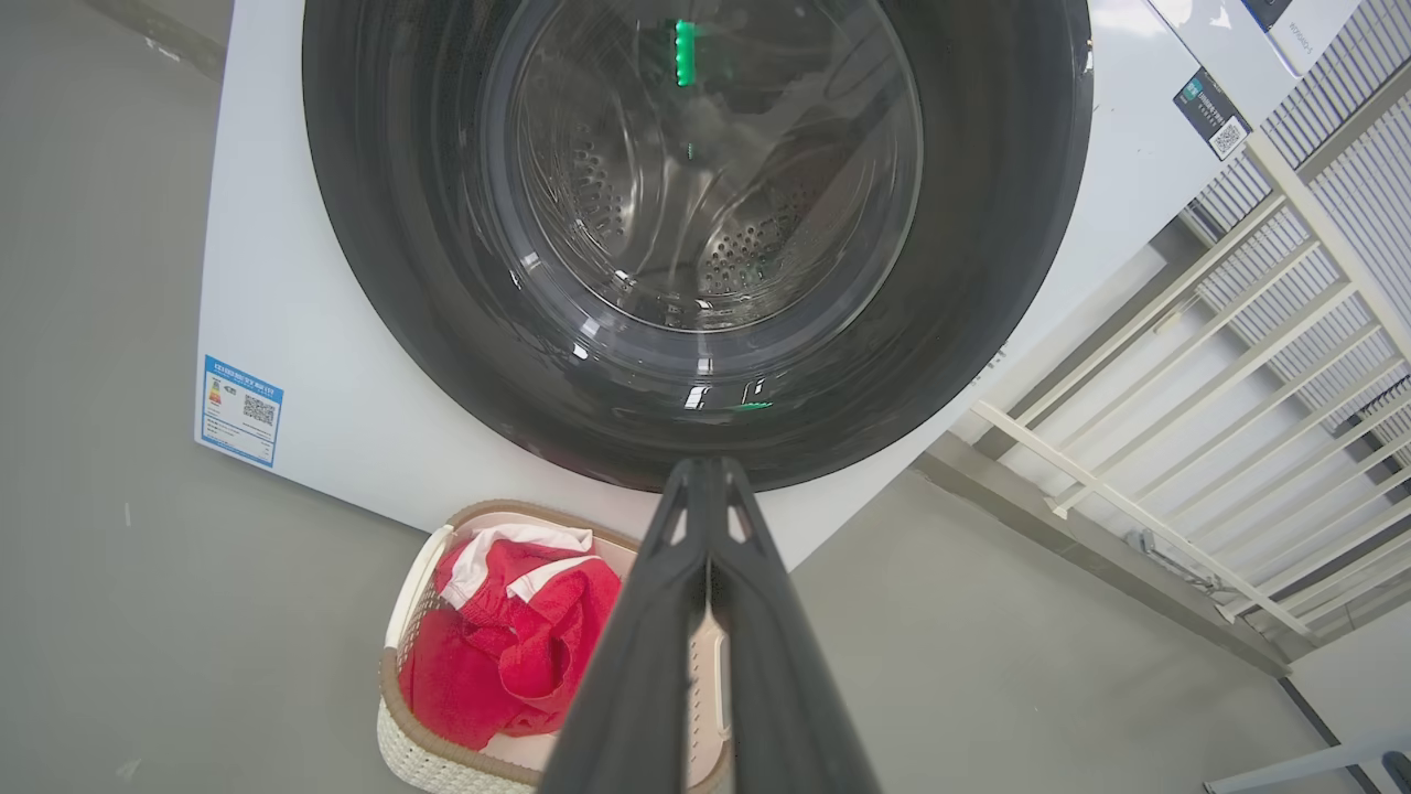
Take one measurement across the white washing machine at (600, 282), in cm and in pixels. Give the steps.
True size ~ 72.6 cm
Opposite edges: (203, 282), (1100, 282)
Size in the image = 1100 - 203 = 897 px
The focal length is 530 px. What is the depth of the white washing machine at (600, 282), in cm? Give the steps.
Distance from the camera = focal length * true size / size in the image = 530 * 72.6 / 897 = 42.9 cm
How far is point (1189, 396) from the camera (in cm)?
150.6
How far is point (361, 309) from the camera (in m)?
0.428
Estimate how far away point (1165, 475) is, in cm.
161.8
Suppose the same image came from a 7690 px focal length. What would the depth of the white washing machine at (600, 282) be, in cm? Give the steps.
Distance from the camera = focal length * true size / size in the image = 7690 * 72.6 / 897 = 622.4 cm
